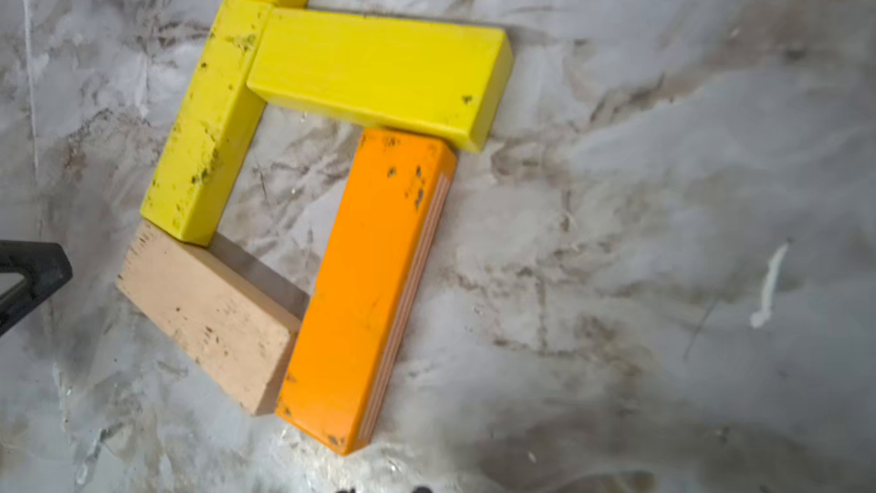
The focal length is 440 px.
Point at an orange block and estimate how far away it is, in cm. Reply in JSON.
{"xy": [342, 360], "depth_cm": 12.6}
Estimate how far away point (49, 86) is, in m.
0.255
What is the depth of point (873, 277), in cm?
8.9
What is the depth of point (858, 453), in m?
0.086
